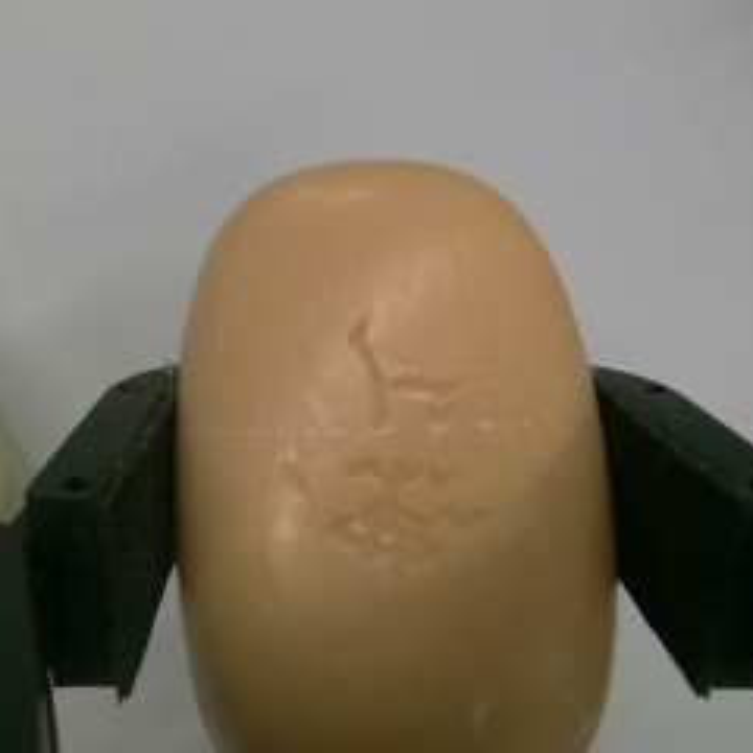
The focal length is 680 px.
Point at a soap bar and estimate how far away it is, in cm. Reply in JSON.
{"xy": [396, 553], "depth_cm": 7.1}
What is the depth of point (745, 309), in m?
0.206
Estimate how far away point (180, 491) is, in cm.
8.1
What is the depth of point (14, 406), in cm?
18.3
